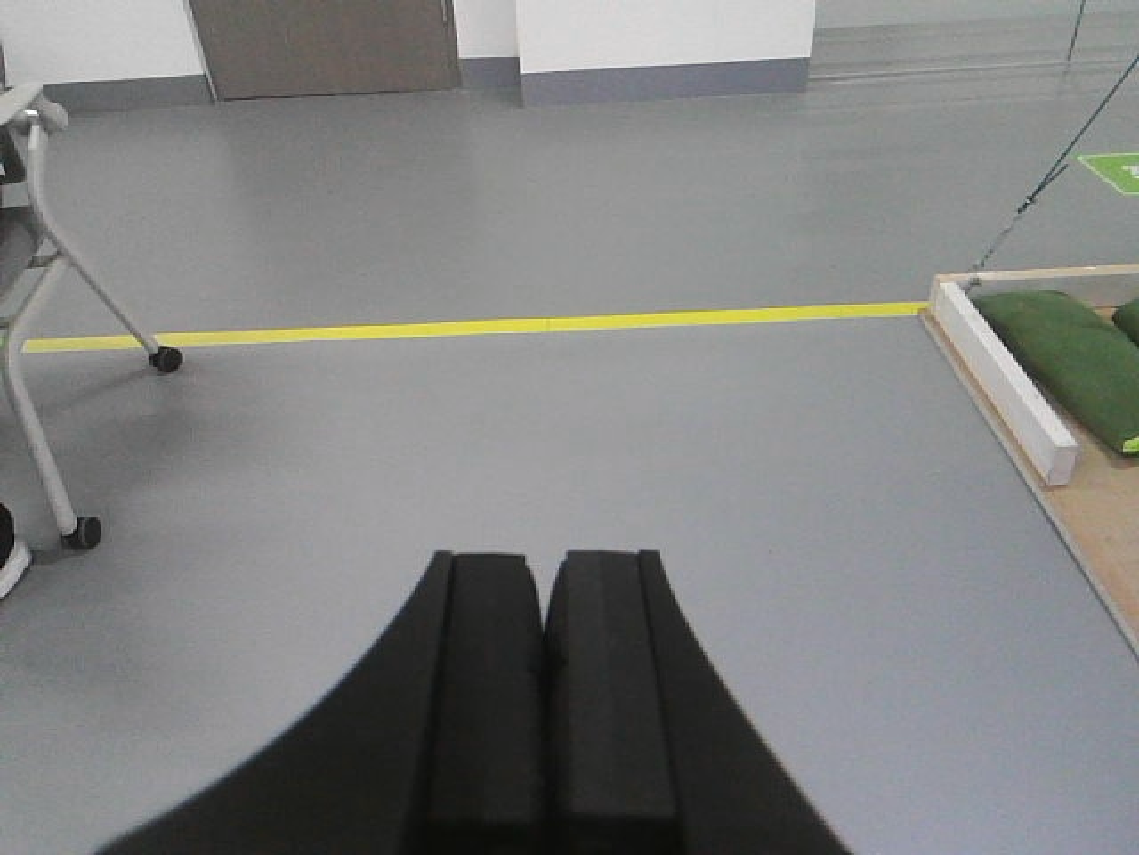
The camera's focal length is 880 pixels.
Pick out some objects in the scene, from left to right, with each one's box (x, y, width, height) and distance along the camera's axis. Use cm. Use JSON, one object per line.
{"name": "brown door", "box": [190, 0, 267, 98], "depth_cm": 325.9}
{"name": "wooden board", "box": [922, 312, 217, 344], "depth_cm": 131.5}
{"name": "wooden board", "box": [931, 281, 147, 205], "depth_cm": 136.6}
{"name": "wooden board", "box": [934, 264, 205, 42], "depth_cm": 173.2}
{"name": "green bean bag", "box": [975, 292, 164, 162], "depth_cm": 150.0}
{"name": "green sign", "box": [1078, 153, 61, 43], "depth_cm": 234.6}
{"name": "green bean bag", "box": [1112, 299, 27, 45], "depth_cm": 166.3}

